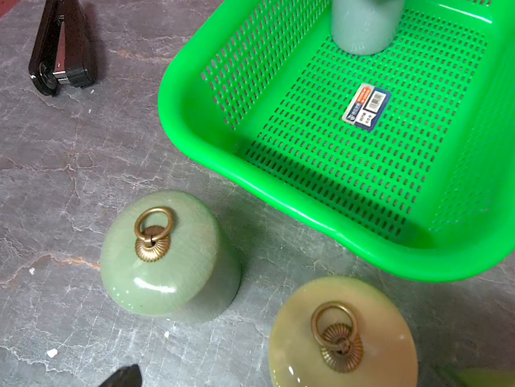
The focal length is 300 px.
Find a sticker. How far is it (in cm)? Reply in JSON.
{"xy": [370, 101], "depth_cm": 32.1}
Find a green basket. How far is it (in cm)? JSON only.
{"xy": [422, 192], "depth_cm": 27.8}
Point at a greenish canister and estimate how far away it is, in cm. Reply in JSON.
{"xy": [168, 254], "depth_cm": 18.2}
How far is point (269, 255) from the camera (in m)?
0.273
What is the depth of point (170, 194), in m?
0.203
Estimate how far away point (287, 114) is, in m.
0.327
